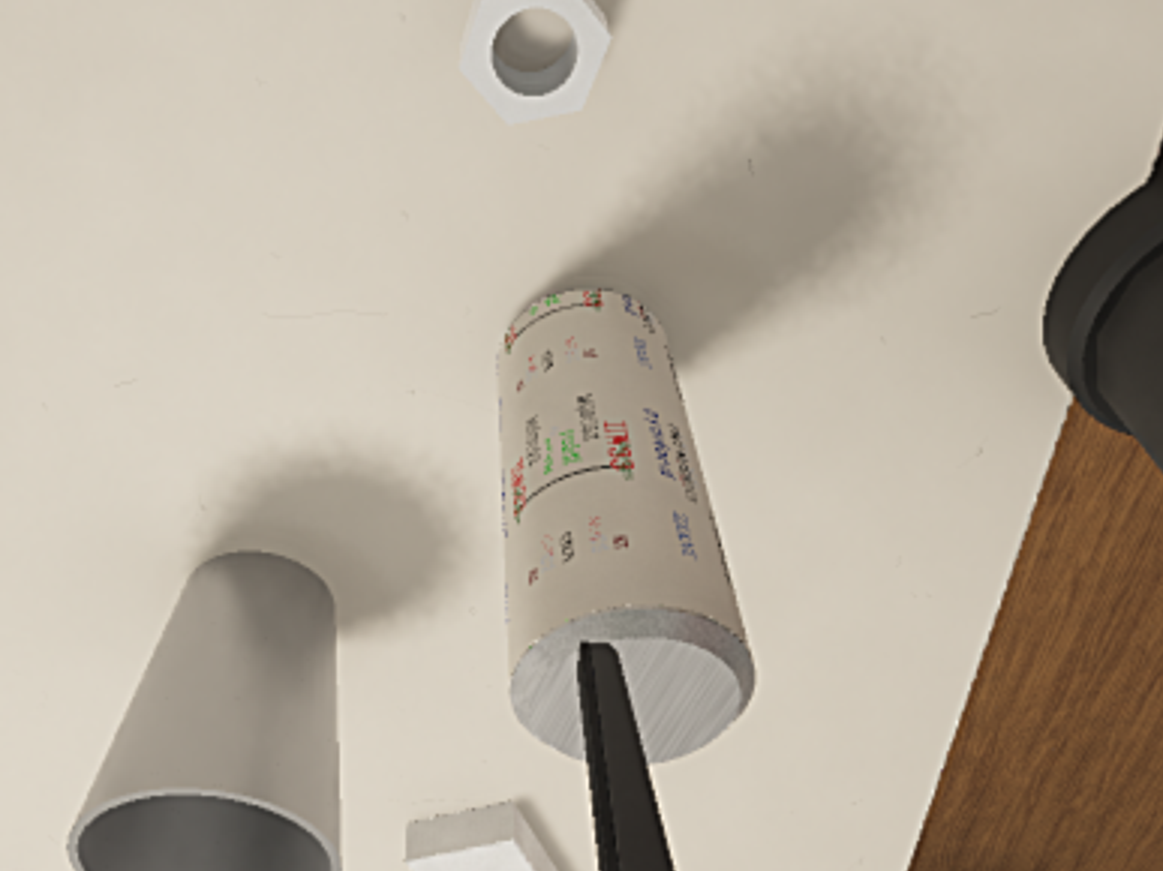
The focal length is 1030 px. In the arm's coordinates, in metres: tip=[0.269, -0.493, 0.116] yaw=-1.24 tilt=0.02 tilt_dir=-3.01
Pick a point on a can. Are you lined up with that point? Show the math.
Can: pixel (611, 530)
Spot straight below the gripper: (371, 66)
Gap right in the image ~ 0.057 m
Gap up in the image ~ -0.063 m
Image right, in the arm's axes = (cos(yaw), sin(yaw)) = (cos(-1.24), sin(-1.24)) = (0.325, -0.946)
Image up, in the arm's axes = (-sin(yaw), cos(yaw)) = (0.946, 0.325)
Move = gap right * image right + gap up * image up = 0.057 * (0.325, -0.946) + (-0.063) * (0.946, 0.325) = (-0.041, -0.074) m
Target = tip + move = (0.269, -0.493) + (-0.041, -0.074) = (0.228, -0.567) m
Distance to move = sqrt((-0.041)**2 + (-0.074)**2) = 0.085 m
Lined up (within 0.02 m)? 0.085 >= 0.02, so no
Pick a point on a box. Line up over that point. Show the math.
Box: pixel (485, 869)
Spot straight below the gripper: (371, 66)
Gap right in the image ~ 0.037 m
Gap up in the image ~ -0.364 m
Image right, in the arm's axes = (cos(yaw), sin(yaw)) = (cos(-1.24), sin(-1.24)) = (0.325, -0.946)
Image up, in the arm's axes = (-sin(yaw), cos(yaw)) = (0.946, 0.325)
Move = gap right * image right + gap up * image up = 0.037 * (0.325, -0.946) + (-0.364) * (0.946, 0.325) = (-0.332, -0.153) m
Target = tip + move = (0.269, -0.493) + (-0.332, -0.153) = (-0.063, -0.646) m
Distance to move = sqrt((-0.332)**2 + (-0.153)**2) = 0.366 m
Lined up before the move (within 0.02 m)? 0.366 >= 0.02, so no
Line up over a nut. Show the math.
Nut: pixel (548, 82)
Spot straight below the gripper: (371, 66)
Gap right in the image ~ 0.044 m
Gap up in the image ~ 0.000 m
Image right, in the arm's axes = (cos(yaw), sin(yaw)) = (cos(-1.24), sin(-1.24)) = (0.325, -0.946)
Image up, in the arm's axes = (-sin(yaw), cos(yaw)) = (0.946, 0.325)
Move = gap right * image right + gap up * image up = 0.044 * (0.325, -0.946) + 0.000 * (0.946, 0.325) = (0.014, -0.042) m
Target = tip + move = (0.269, -0.493) + (0.014, -0.042) = (0.283, -0.535) m
Distance to move = sqrt(0.014**2 + (-0.042)**2) = 0.044 m
Lined up before the move (within 0.02 m)? 0.044 >= 0.02, so no
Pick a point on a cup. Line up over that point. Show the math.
Cup: pixel (229, 737)
Spot straight below the gripper: (371, 66)
Gap right in the image ~ -0.045 m
Gap up in the image ~ -0.168 m
Image right, in the arm's axes = (cos(yaw), sin(yaw)) = (cos(-1.24), sin(-1.24)) = (0.325, -0.946)
Image up, in the arm's axes = (-sin(yaw), cos(yaw)) = (0.946, 0.325)
Move = gap right * image right + gap up * image up = -0.045 * (0.325, -0.946) + (-0.168) * (0.946, 0.325) = (-0.174, -0.012) m
Target = tip + move = (0.269, -0.493) + (-0.174, -0.012) = (0.095, -0.505) m
Distance to move = sqrt((-0.174)**2 + (-0.012)**2) = 0.174 m
Lined up before the move (within 0.02 m)? 0.174 >= 0.02, so no
